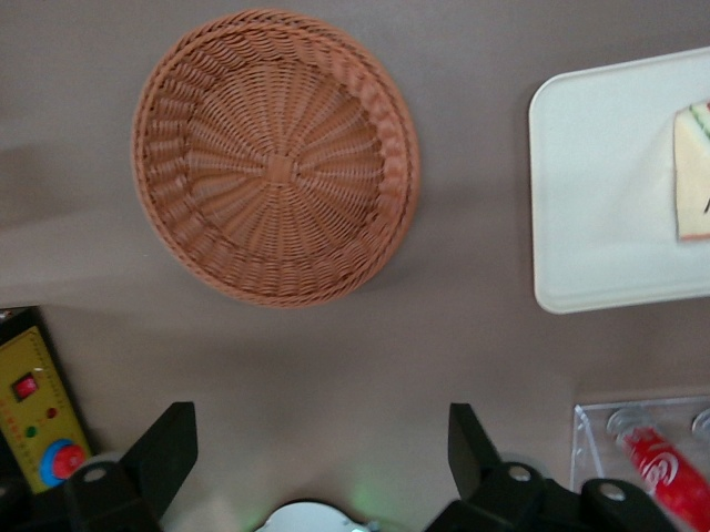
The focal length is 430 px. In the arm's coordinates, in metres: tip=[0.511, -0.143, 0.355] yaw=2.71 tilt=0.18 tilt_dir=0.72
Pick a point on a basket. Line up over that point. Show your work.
Basket: pixel (277, 152)
Spot straight below the gripper: (366, 222)
Offset right in the picture ~ -0.097 m
Offset up in the picture ~ 0.075 m
Picture right, in the arm's axes = (cos(yaw), sin(yaw)) = (cos(2.71), sin(2.71)) = (-0.908, 0.418)
Picture up, in the arm's axes = (-sin(yaw), cos(yaw)) = (-0.418, -0.908)
Move = offset right * picture right + offset up * picture up = -0.097 * (-0.908, 0.418) + 0.075 * (-0.418, -0.908) = (0.057, -0.109) m
Target = tip + move = (0.511, -0.143) + (0.057, -0.109) = (0.568, -0.252) m
Length of the move = sqrt(0.057**2 + (-0.109)**2) = 0.123 m
Lined up already (within 0.02 m)? 0.123 >= 0.02, so no
